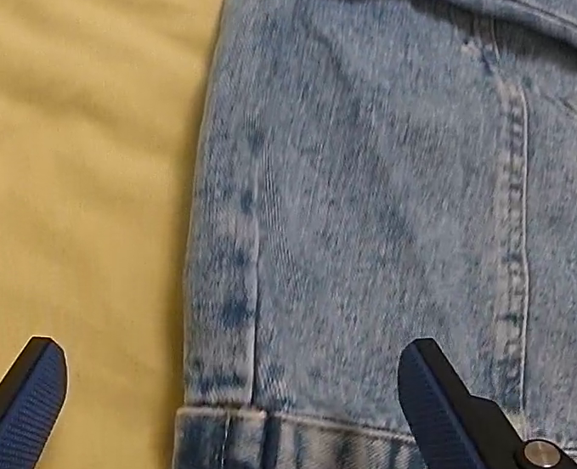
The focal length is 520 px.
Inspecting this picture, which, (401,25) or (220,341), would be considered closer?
(220,341)

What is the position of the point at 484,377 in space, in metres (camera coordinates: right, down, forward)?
(0.074, 0.053, 0.183)

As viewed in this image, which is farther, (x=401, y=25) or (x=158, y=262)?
(x=401, y=25)

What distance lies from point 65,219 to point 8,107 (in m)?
0.058

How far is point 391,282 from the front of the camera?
18.8cm

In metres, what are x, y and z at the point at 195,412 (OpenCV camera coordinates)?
(-0.027, 0.054, 0.152)

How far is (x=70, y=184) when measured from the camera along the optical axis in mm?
181

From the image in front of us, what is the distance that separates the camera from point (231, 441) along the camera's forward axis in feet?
0.487

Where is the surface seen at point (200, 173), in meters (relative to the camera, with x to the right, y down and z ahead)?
(-0.030, -0.021, 0.178)

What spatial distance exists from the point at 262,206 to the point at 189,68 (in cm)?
7.0

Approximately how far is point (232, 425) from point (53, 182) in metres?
0.107

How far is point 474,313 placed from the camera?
0.633 ft

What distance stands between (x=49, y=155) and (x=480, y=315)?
0.175 m

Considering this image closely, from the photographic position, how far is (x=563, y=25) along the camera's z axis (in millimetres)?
240

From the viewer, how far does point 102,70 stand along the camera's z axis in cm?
19.4

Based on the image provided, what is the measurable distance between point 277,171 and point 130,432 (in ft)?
0.330

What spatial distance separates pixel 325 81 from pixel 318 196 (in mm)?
52

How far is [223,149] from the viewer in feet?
0.594

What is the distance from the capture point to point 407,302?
187 millimetres

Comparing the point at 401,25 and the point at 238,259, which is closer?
the point at 238,259

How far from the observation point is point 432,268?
19.6 centimetres
